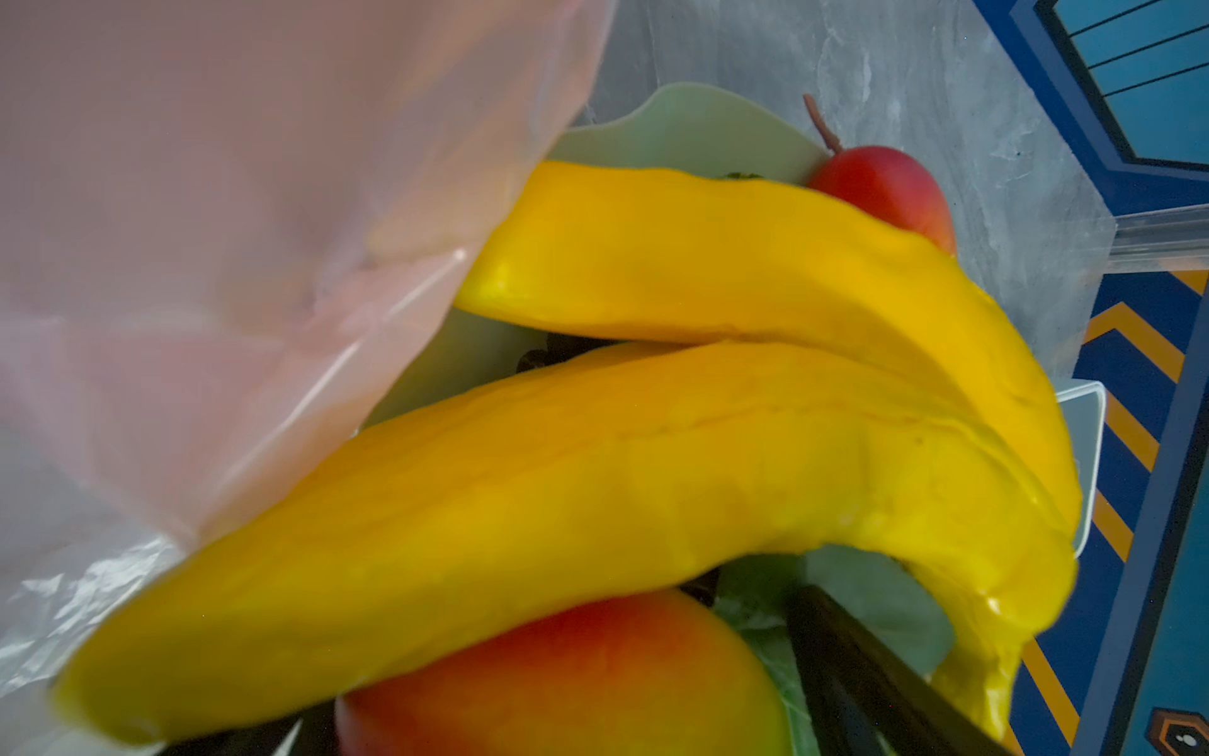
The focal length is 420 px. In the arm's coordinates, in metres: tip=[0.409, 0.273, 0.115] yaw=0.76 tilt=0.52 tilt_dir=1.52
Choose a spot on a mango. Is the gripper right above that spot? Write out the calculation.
Mango: at (575, 681)
Where the gripper would land: (497, 464)
Gap right in the image ~ -0.014 m, ignoring height (the point only appears right of the landing spot because of the viewpoint)
Gap up in the image ~ 0.012 m, ignoring height (the point only appears below the landing spot because of the viewpoint)
Image right, in the arm's axes = (cos(yaw), sin(yaw)) = (cos(0.76), sin(0.76)) = (0.725, 0.689)
Image up, in the arm's axes = (-sin(yaw), cos(yaw)) = (-0.689, 0.725)
Move = gap right * image right + gap up * image up = -0.014 * (0.725, 0.689) + 0.012 * (-0.689, 0.725) = (-0.018, -0.001) m
Goal = tip + move = (0.409, 0.273) + (-0.018, -0.001) = (0.391, 0.272) m
Distance to move = sqrt((-0.018)**2 + (-0.001)**2) = 0.018 m
Lined up (within 0.02 m)? 0.018 < 0.02, so yes
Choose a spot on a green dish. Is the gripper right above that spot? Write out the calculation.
Green dish: at (687, 125)
Where the gripper would land: (497, 464)
Gap right in the image ~ 0.054 m
Gap up in the image ~ 0.119 m
Image right, in the arm's axes = (cos(yaw), sin(yaw)) = (cos(0.76), sin(0.76)) = (0.725, 0.689)
Image up, in the arm's axes = (-sin(yaw), cos(yaw)) = (-0.689, 0.725)
Move = gap right * image right + gap up * image up = 0.054 * (0.725, 0.689) + 0.119 * (-0.689, 0.725) = (-0.043, 0.123) m
Goal = tip + move = (0.409, 0.273) + (-0.043, 0.123) = (0.366, 0.396) m
Distance to move = sqrt((-0.043)**2 + 0.123**2) = 0.130 m
Lined up (within 0.02 m)? 0.130 >= 0.02, so no
